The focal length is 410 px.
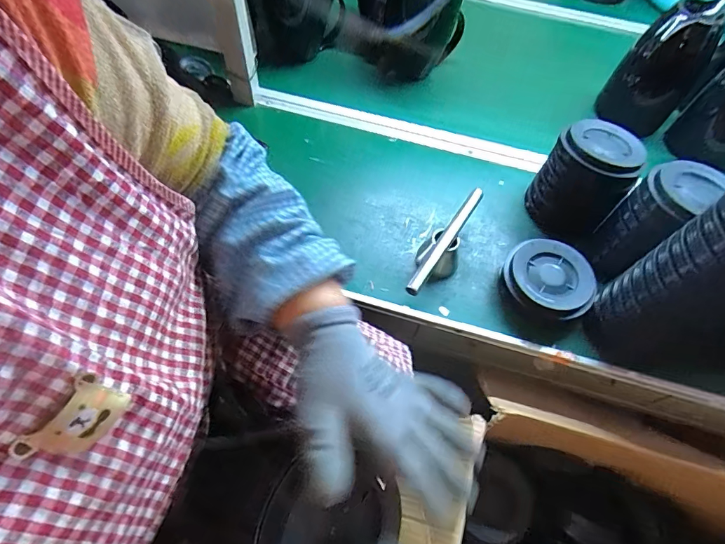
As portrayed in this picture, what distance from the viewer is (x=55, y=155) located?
202mm

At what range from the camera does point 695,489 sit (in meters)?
0.573

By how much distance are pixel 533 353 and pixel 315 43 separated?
0.708 meters

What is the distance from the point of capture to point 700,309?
46.2 cm

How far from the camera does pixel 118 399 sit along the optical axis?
212 millimetres

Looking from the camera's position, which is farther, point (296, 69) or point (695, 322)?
point (296, 69)

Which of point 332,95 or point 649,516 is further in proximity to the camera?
point 332,95

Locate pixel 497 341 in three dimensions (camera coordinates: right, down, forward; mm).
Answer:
(183, 95, 559)

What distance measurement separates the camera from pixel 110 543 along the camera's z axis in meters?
0.225

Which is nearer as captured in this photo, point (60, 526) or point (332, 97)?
point (60, 526)

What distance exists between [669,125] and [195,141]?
0.886 meters

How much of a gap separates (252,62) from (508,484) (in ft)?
2.544

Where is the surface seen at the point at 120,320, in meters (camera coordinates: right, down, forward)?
(-0.140, 0.028, 0.238)

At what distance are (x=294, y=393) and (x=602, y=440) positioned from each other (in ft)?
1.347

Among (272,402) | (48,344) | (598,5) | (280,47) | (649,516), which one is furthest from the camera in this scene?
(598,5)

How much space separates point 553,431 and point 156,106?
0.577 m

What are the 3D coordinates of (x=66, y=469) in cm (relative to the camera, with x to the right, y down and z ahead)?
(-14.7, 9.8, 20.5)

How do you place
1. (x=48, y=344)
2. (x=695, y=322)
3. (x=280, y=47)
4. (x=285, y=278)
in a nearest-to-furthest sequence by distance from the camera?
(x=48, y=344), (x=285, y=278), (x=695, y=322), (x=280, y=47)

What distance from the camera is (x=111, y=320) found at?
0.763 feet

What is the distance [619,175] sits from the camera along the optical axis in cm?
56.9

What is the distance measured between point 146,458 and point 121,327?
0.252ft

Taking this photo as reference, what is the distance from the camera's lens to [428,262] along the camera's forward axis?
1.768 ft

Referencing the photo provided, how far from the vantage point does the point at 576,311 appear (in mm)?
536
